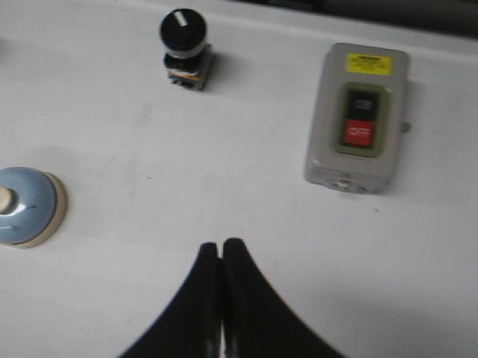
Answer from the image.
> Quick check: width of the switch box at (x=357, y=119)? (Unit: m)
roughly 0.061m
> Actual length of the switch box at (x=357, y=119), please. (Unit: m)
0.108m.
